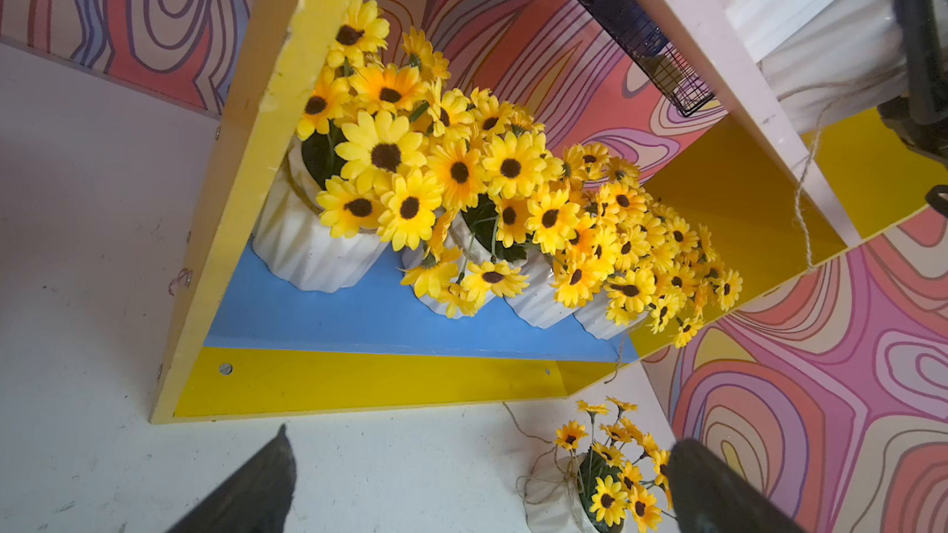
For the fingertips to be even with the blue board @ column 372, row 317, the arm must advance 17.5 cm.
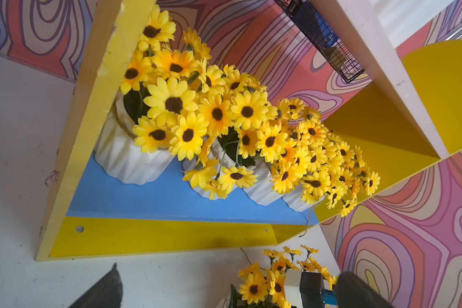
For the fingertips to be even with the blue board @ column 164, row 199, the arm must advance 17.1 cm.
